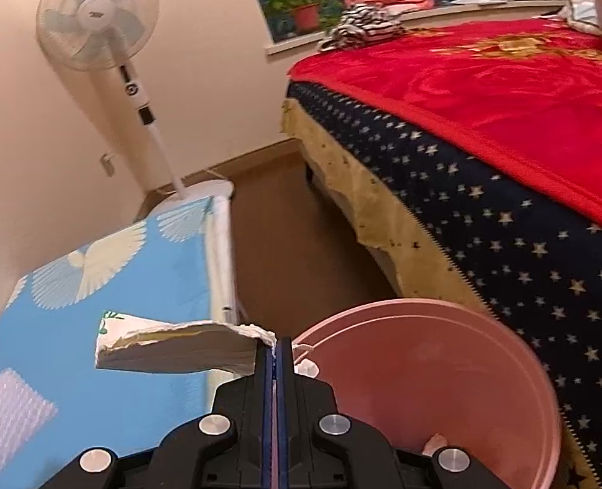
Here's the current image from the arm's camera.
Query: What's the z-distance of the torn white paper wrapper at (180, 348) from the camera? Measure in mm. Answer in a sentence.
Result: Measured from the camera, the torn white paper wrapper at (180, 348) is 117 mm away.
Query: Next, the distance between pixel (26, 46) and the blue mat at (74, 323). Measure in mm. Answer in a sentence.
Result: The distance of pixel (26, 46) from the blue mat at (74, 323) is about 998 mm.
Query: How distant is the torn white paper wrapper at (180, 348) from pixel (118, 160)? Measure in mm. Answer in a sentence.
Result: The estimated distance from the torn white paper wrapper at (180, 348) to pixel (118, 160) is 1543 mm.
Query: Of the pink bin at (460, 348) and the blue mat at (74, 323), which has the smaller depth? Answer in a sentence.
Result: In this photo, of the pink bin at (460, 348) and the blue mat at (74, 323), the one closer to the camera is the pink bin.
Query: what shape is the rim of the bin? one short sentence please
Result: the rim of the bin is round.
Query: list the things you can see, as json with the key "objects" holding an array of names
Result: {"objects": ["gripper", "torn paper piece", "pink bin", "standing fan", "blue patterned surface", "bed", "red blanket", "dark star-print fabric", "striped cloth", "potted plant", "floor", "wall"]}
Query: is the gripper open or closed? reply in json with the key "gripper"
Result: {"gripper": "closed"}
